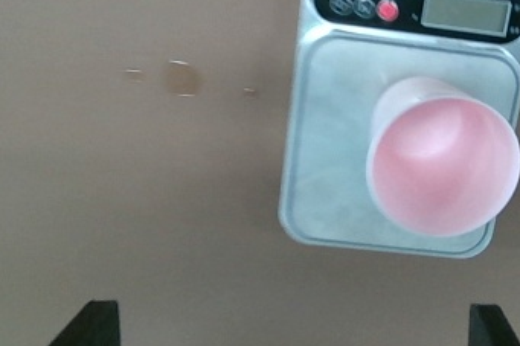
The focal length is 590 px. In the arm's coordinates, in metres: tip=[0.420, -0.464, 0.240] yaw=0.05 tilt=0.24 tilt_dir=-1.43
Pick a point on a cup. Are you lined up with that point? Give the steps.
Cup: at (444, 163)
Spot straight below the gripper: (309, 82)
Gap right in the picture: about 0.082 m
Gap up in the picture: about -0.047 m
Picture right, in the arm's axes = (cos(yaw), sin(yaw)) = (cos(0.05), sin(0.05)) = (0.999, 0.050)
Picture up, in the arm's axes = (-sin(yaw), cos(yaw)) = (-0.050, 0.999)
Move = gap right * picture right + gap up * picture up = 0.082 * (0.999, 0.050) + (-0.047) * (-0.050, 0.999) = (0.084, -0.043) m
Target = tip + move = (0.420, -0.464) + (0.084, -0.043) = (0.504, -0.507) m
Distance to move = sqrt(0.084^2 + (-0.043)^2) = 0.094 m
Lined up (within 0.02 m)? 0.094 >= 0.02, so no
